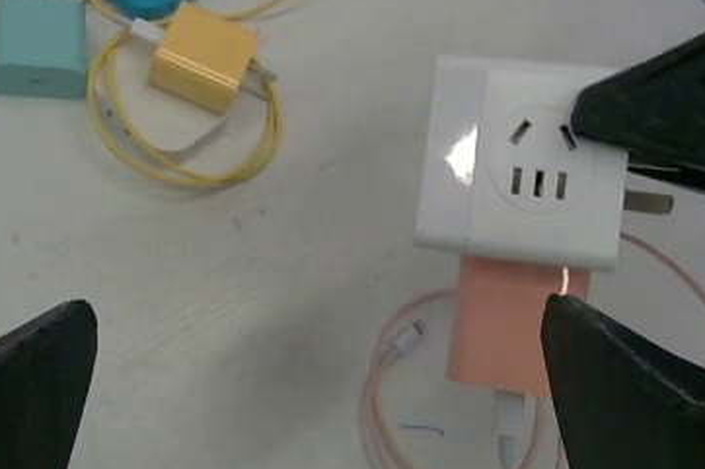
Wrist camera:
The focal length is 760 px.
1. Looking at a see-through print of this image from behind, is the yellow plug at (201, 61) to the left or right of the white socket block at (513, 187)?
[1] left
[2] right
2
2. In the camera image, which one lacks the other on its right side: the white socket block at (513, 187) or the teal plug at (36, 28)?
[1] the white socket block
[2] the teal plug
1
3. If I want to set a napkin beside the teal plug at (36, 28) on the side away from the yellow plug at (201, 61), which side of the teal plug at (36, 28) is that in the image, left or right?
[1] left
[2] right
1
